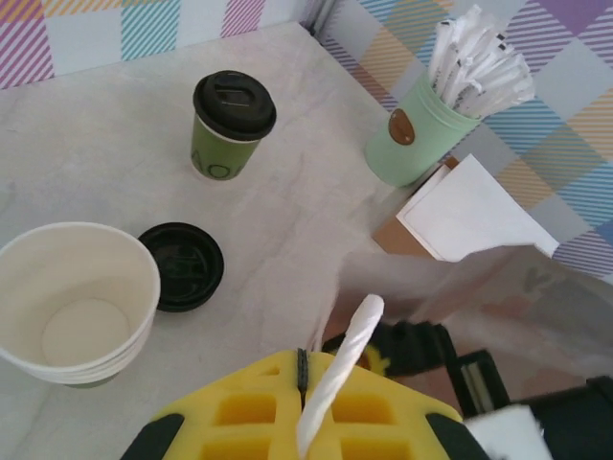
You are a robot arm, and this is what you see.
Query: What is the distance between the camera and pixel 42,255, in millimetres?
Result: That's 223 millimetres.
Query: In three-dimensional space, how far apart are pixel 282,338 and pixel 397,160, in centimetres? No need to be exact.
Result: 32 centimetres or so.
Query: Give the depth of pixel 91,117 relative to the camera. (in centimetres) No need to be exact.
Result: 45 centimetres from the camera.
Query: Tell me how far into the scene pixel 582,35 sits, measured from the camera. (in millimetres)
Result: It's about 537 millimetres away.
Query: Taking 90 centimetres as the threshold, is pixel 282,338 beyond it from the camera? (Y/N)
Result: N
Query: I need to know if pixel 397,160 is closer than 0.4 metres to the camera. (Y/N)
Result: N
